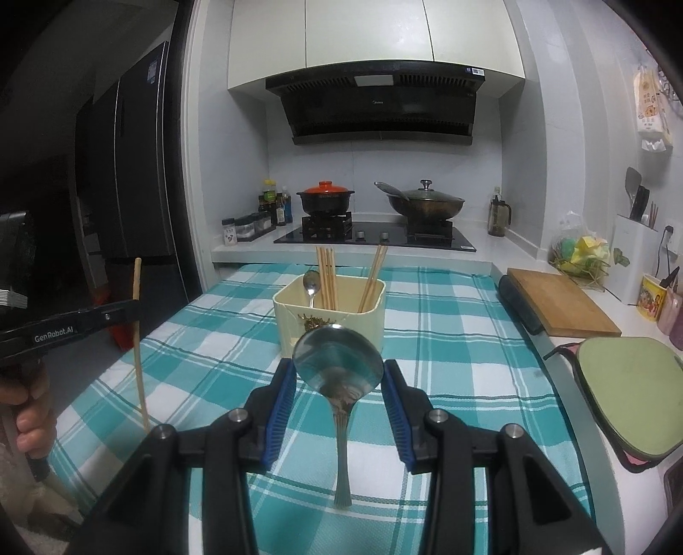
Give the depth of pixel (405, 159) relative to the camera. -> 1.139 m
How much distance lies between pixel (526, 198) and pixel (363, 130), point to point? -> 0.779 m
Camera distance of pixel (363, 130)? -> 1.045 m
